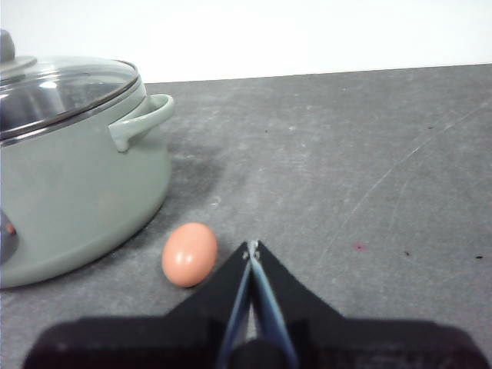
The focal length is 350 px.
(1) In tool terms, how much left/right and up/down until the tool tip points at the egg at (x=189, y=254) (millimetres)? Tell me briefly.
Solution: Translate 48 millimeters to the left and 75 millimeters down.
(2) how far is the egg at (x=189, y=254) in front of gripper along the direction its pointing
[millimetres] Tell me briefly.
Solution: 115 millimeters forward.
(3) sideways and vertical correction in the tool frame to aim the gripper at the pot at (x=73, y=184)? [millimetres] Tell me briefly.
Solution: Go 135 millimeters to the left and 24 millimeters down.
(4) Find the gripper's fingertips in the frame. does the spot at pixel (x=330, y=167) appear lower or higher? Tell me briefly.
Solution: The spot at pixel (x=330, y=167) is higher in the frame.
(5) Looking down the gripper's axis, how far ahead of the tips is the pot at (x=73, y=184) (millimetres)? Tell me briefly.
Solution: 131 millimeters.
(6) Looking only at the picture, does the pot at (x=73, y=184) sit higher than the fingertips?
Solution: Yes.
